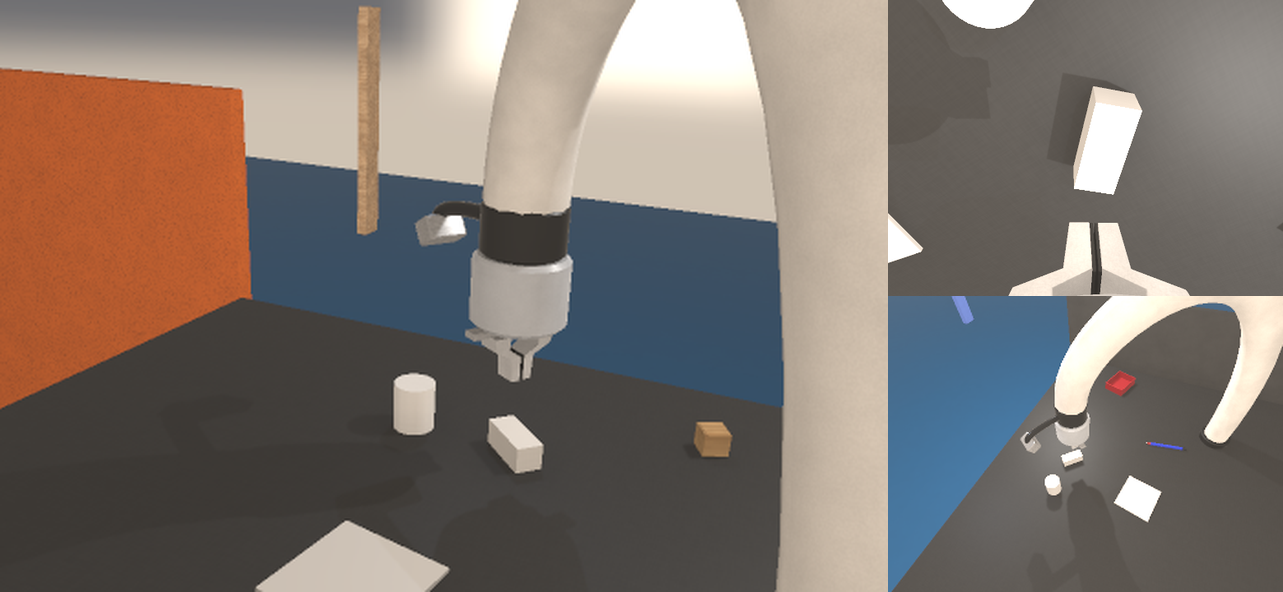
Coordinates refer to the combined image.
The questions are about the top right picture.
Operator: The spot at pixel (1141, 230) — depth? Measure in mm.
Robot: 254 mm
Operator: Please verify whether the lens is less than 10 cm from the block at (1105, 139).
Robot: no
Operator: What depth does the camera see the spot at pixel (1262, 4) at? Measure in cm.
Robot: 17.1 cm
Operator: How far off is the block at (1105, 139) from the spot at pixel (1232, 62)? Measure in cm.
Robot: 8.5 cm
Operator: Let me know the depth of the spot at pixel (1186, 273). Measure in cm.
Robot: 28.4 cm
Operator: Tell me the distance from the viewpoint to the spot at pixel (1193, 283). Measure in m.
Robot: 0.292 m
